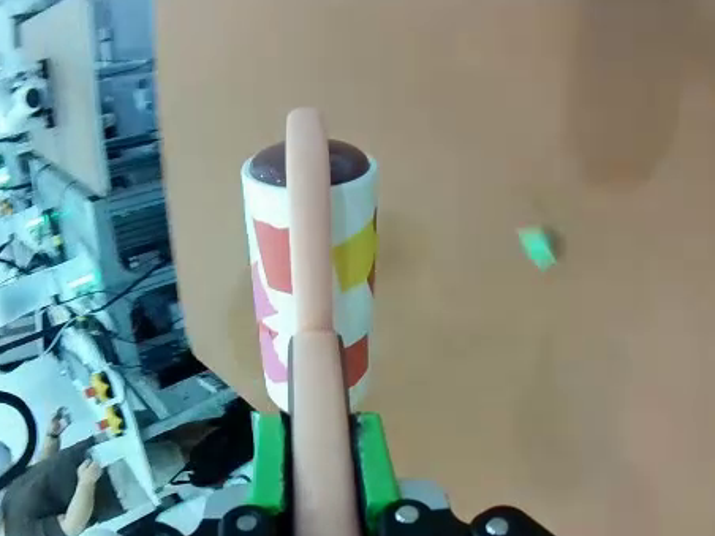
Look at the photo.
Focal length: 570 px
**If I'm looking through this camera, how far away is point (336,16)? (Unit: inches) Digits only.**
17.0

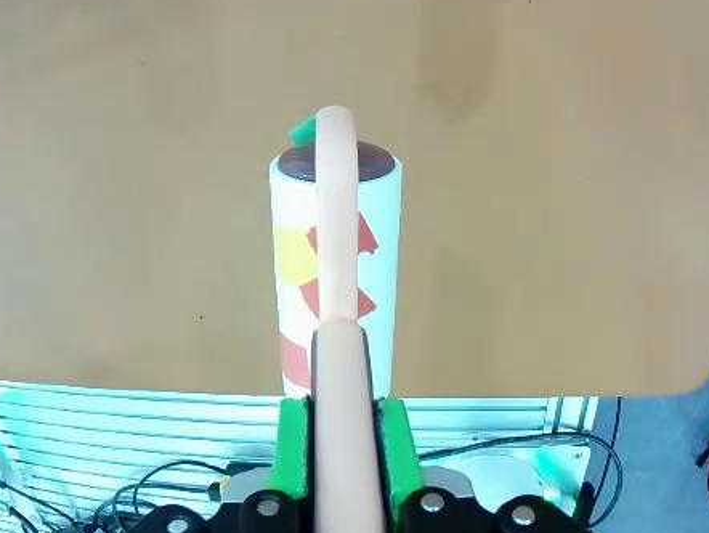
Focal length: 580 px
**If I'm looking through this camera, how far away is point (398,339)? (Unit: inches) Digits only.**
18.7

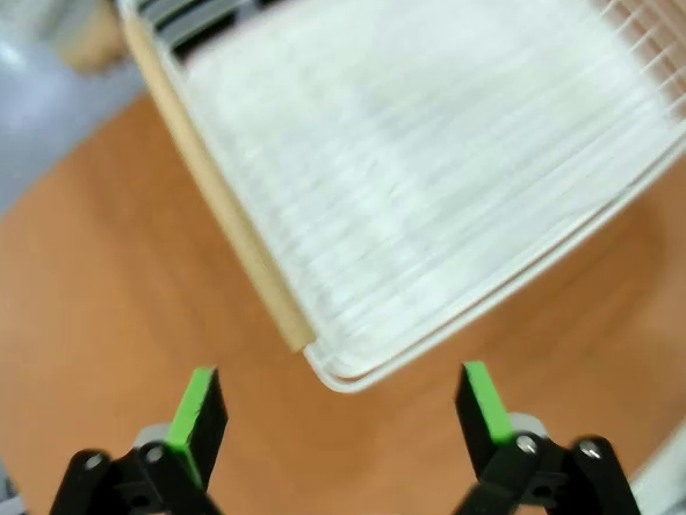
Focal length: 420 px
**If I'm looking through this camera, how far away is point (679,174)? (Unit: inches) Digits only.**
13.7

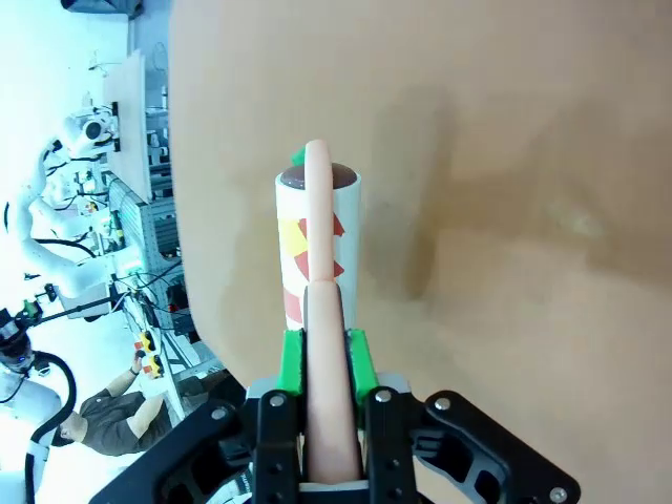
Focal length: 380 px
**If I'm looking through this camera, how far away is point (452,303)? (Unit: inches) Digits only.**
9.1

